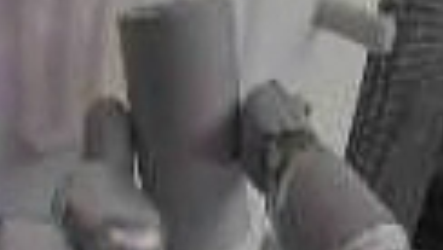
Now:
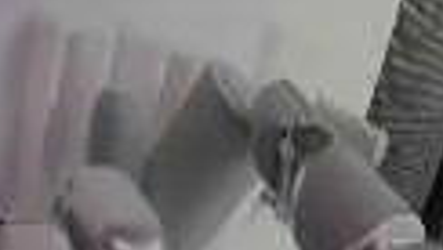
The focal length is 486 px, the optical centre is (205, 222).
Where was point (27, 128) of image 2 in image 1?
[26, 34]
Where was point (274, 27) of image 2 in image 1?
out of view
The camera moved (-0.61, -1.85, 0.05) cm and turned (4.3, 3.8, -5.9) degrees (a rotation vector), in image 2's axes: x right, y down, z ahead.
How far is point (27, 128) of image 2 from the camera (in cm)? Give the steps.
Same point in image 1: (26, 34)
Lens distortion: too large to triangulate
Estimated depth ≈ 13.1 cm
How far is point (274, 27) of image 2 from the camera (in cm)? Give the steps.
Same point in image 1: out of view, so can't triangulate
Estimated depth ≈ 20.6 cm
